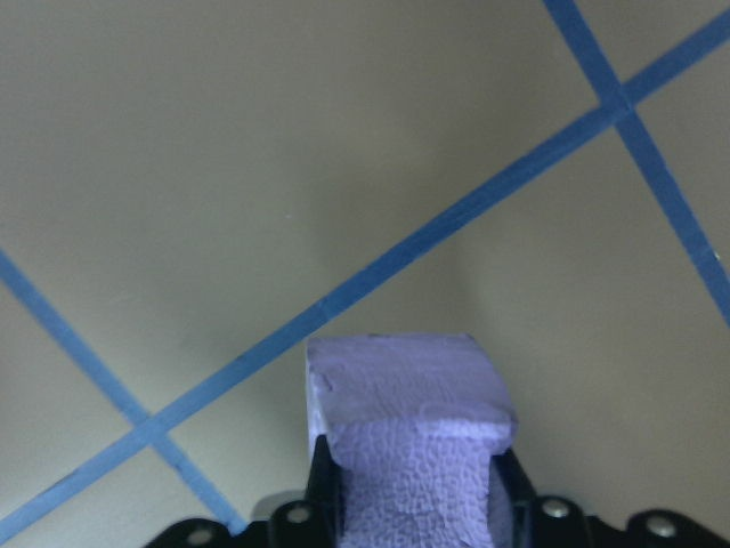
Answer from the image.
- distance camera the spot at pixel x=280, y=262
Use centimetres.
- 21.8 cm
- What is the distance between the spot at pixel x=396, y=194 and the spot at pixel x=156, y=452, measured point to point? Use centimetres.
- 15.7 cm
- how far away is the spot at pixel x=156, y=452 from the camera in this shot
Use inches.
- 9.4 in
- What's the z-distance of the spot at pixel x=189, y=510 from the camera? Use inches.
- 9.6 in
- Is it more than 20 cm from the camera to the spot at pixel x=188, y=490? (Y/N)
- Y
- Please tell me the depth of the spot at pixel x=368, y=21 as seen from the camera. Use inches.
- 7.8 in
